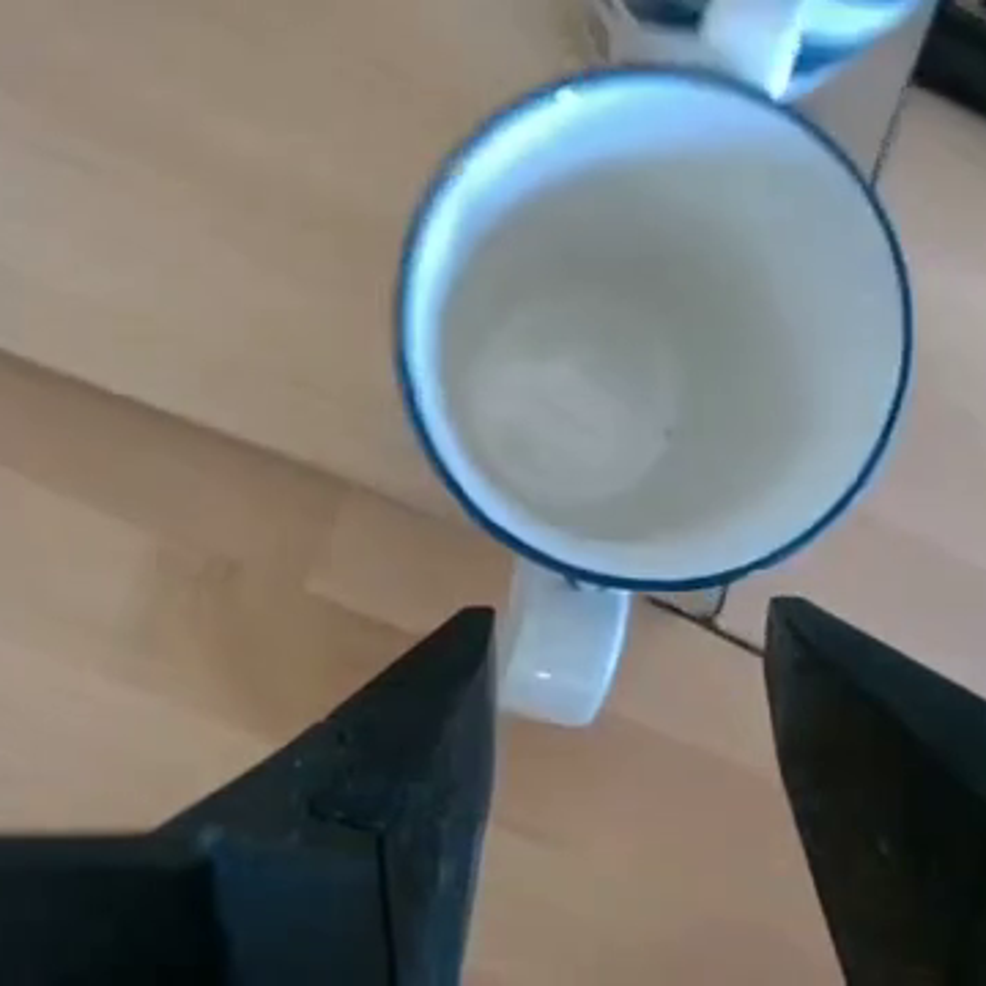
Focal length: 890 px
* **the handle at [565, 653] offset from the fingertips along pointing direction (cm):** 4
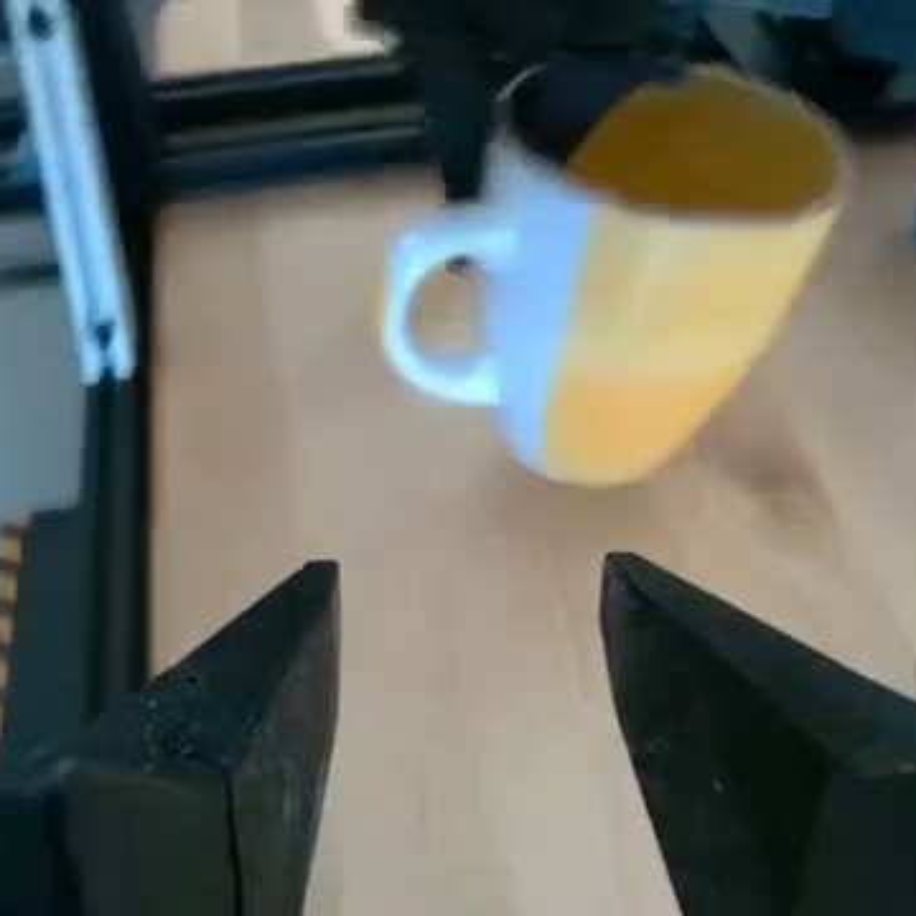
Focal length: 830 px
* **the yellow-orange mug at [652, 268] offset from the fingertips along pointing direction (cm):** 10
